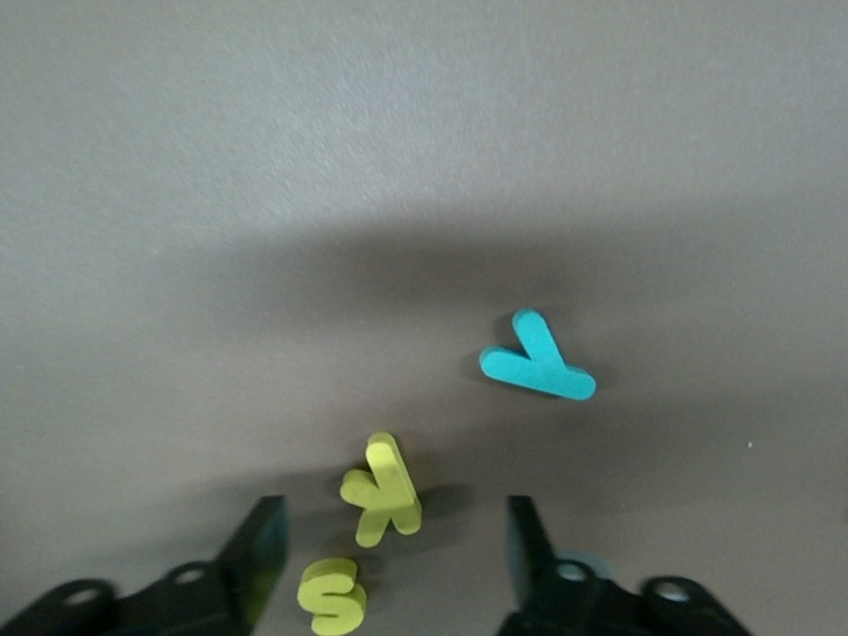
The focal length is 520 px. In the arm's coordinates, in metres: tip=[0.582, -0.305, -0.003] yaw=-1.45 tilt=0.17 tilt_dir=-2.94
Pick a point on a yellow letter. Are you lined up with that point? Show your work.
Yellow letter: pixel (331, 592)
Spot straight below the gripper: (395, 518)
Offset right in the image ≈ -0.022 m
Offset up in the image ≈ -0.027 m
Image right, in the arm's axes = (cos(yaw), sin(yaw)) = (cos(-1.45), sin(-1.45)) = (0.121, -0.993)
Image up, in the arm's axes = (-sin(yaw), cos(yaw)) = (0.993, 0.121)
Move = offset right × image right + offset up × image up = -0.022 × (0.121, -0.993) + (-0.027) × (0.993, 0.121) = (-0.029, 0.019) m
Target = tip + move = (0.582, -0.305) + (-0.029, 0.019) = (0.553, -0.286) m
Distance to move = √((-0.029)² + 0.019²) = 0.035 m
Lined up (within 0.02 m)? 0.035 ≥ 0.02, so no
